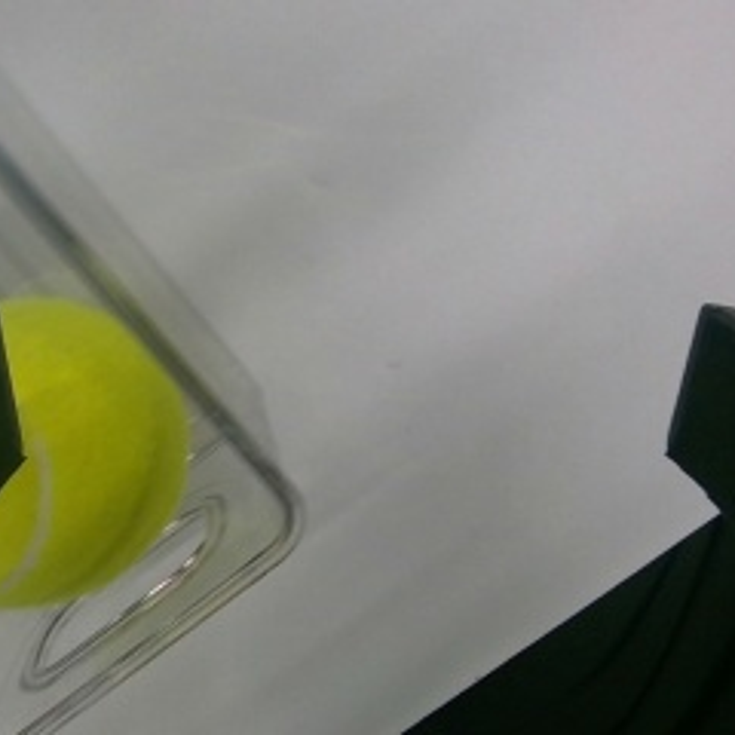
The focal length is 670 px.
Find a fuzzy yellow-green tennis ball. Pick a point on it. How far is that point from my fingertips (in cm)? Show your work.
Where the fingertips would meet: pixel (345, 339), depth ≈ 10.8 cm
Fuzzy yellow-green tennis ball: pixel (78, 512), depth ≈ 12.2 cm
Forward = object depth − fingertip depth = 12.2 − 10.8 = 1.4 cm
Right of the fingertips ≈ -4.8 cm
Down from the fingertips ≈ 3.1 cm
Distance = √(forward² + right² + down²) = √(1.4² + (-4.8)² + 3.1²) = 5.9 cm
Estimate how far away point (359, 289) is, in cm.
18.6
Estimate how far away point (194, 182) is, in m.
0.172
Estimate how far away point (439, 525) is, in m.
0.210
